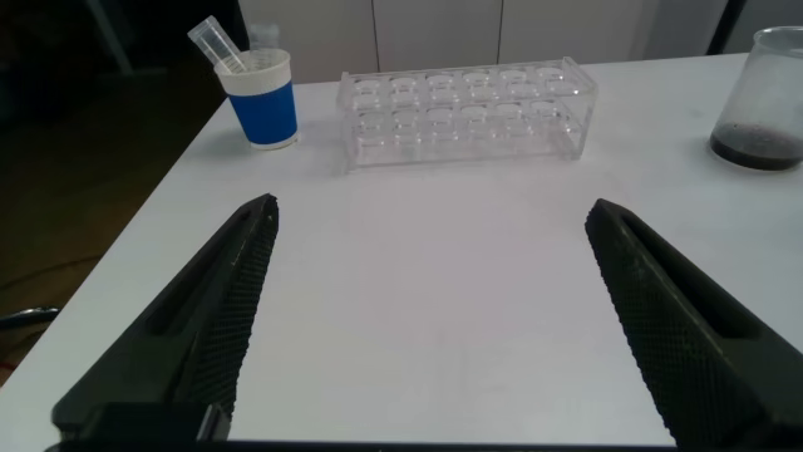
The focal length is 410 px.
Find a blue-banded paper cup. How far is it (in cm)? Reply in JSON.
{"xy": [257, 89], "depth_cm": 40.8}
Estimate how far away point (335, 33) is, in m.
1.232
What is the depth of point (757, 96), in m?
0.343
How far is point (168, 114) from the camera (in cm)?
240.7
